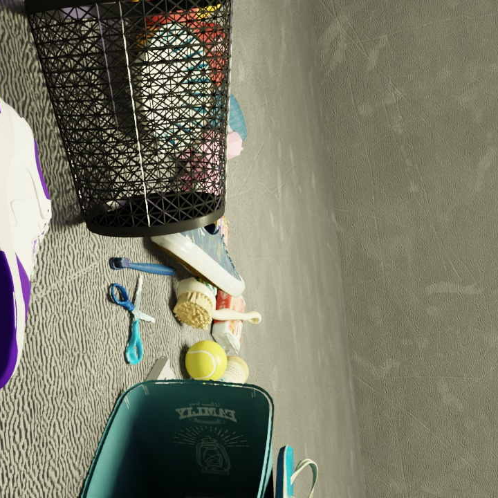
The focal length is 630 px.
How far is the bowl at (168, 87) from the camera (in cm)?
89.4
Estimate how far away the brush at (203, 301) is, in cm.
105.9
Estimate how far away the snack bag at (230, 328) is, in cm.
116.8
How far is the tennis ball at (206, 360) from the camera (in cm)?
98.6
